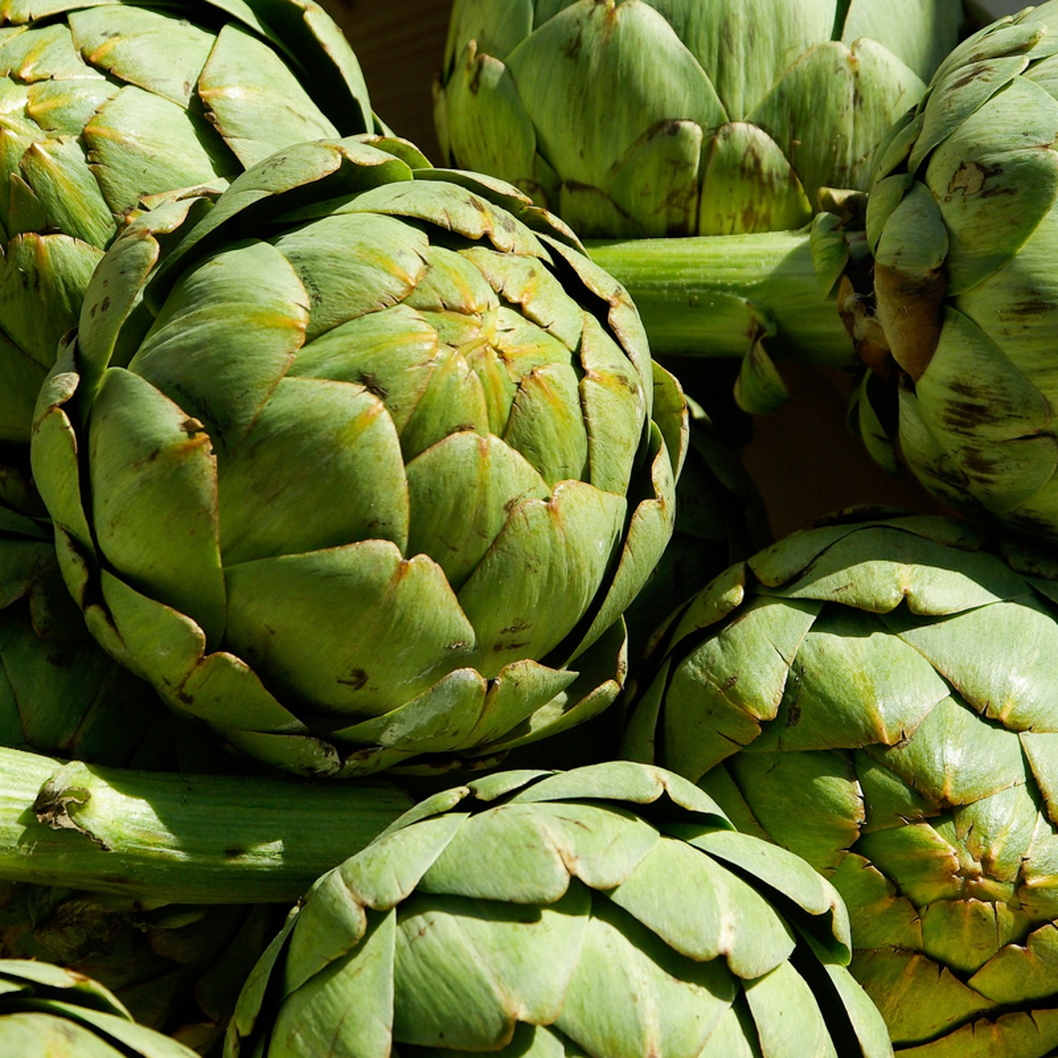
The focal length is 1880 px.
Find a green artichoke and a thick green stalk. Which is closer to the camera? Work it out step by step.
Green artichoke: at (361, 462), depth ≈ 28.1 cm
Thick green stalk: at (730, 295), depth ≈ 35.6 cm
Comparison: 28.1 < 35.6
Closer: green artichoke
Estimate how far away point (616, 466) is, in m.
0.301
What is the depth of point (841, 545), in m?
0.333
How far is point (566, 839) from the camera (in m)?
0.276
